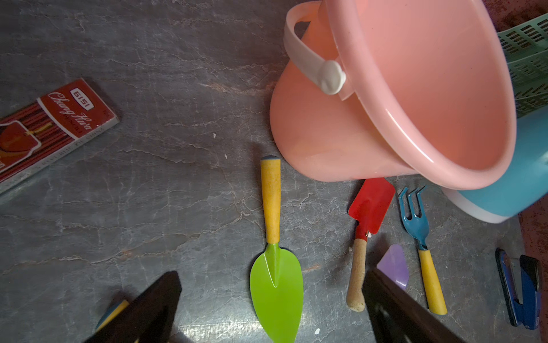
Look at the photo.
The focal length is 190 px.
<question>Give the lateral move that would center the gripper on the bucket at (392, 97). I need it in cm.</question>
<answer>Right 6.6 centimeters.</answer>
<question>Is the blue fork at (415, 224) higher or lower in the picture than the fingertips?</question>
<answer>Higher.</answer>
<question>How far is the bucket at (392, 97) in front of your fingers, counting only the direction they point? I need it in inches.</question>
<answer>1.9 inches.</answer>
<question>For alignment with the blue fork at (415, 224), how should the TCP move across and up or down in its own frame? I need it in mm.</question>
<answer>Right 277 millimeters and down 166 millimeters.</answer>
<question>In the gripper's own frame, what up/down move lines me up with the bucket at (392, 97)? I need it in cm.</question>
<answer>Up 7.4 centimeters.</answer>
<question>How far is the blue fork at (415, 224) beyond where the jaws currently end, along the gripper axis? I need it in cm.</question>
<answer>22.3 centimeters.</answer>
